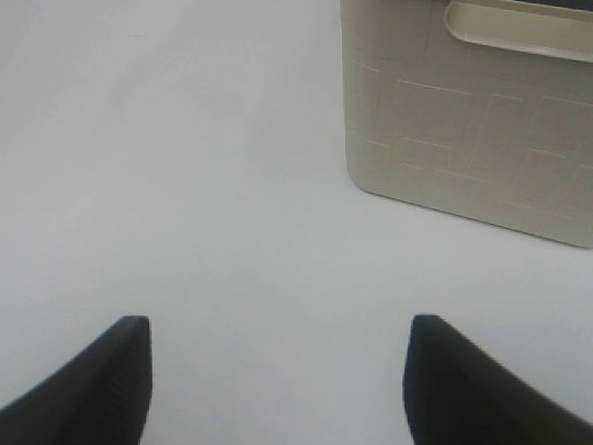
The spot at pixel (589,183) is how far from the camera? 14.3 in.
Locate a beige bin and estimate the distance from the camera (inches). (485,111), 13.6 in
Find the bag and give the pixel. The camera can't see the bag from here.
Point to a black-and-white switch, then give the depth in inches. I can't answer that: there isn't a black-and-white switch in the photo.
